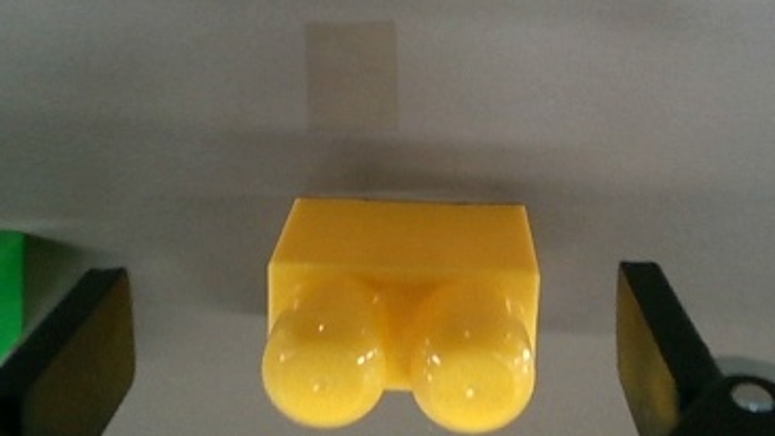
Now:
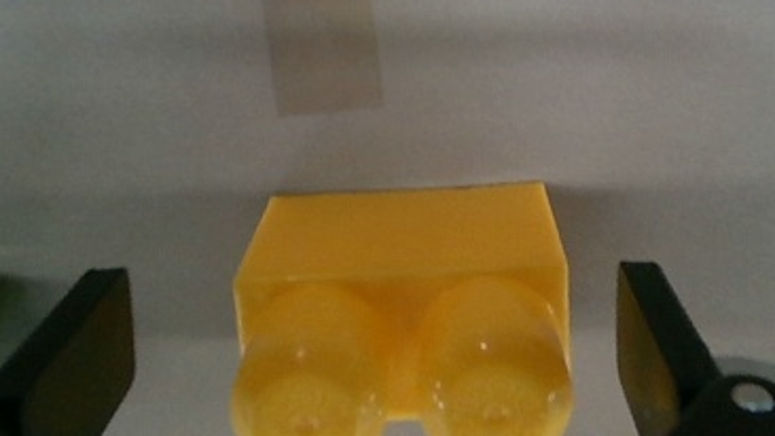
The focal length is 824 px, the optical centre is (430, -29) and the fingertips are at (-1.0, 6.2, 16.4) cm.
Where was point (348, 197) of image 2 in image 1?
[361, 203]
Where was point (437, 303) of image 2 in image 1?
[430, 298]
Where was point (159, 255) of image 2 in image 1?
[200, 236]
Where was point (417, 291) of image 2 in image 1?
[415, 286]
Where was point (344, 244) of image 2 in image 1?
[357, 243]
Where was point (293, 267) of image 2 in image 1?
[315, 257]
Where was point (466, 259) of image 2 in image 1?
[457, 264]
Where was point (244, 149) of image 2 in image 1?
[279, 154]
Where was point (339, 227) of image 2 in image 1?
[354, 228]
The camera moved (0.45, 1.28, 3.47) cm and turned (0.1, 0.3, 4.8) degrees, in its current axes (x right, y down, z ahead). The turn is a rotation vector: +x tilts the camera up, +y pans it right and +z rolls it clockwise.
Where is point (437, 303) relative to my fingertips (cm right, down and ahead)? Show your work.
In image 1: (430, 298)
Lens distortion: small, but there's too little parallax to triangulate reliably
Depth by eye: about 15.5 cm
Right of the camera = (x - centre x) * depth / focal length = (437 - 430) * 15.5 / 824 = 0.1 cm
Down from the camera = (y - centre y) * depth / focal length = (303 - (-29)) * 15.5 / 824 = 6.2 cm
From the fingertips = (right, down, depth) - fingertips = (0.1, 6.2, 15.5) - (-1.0, 6.2, 16.4) = (1.1, 0.0, -0.9) cm
Between the fingers? yes
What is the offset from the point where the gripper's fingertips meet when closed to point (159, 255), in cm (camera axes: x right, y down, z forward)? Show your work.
In image 1: (200, 236)
Lens distortion: small
Corrected for the turn = (200, 236) rotated by (-0.1, -0.3, -4.8) degrees = (218, 256)
Shift in x = 218 - 159 = 59 px
Pixels from centre = 218 - 430 = -212 px
Depth = (focal length * move right - pixels from centre * move ahead) / shift = (824 * 0.45 - (-212) * 3.47) / 59 = (370.8 - (-735.64)) / 59 = 1106.44 / 59 = 18.8 cm
Right of the camera = (x - centre x) * depth / focal length = (159 - 430) * 18.8 / 824 = -6.2 cm
Down from the camera = (y - centre y) * depth / focal length = (255 - (-29)) * 18.8 / 824 = 6.5 cm
From the fingertips = (right, down, depth) - fingertips = (-6.2, 6.5, 18.8) - (-1.0, 6.2, 16.4) = (-5.2, 0.3, 2.4) cm
Between the fingers? no
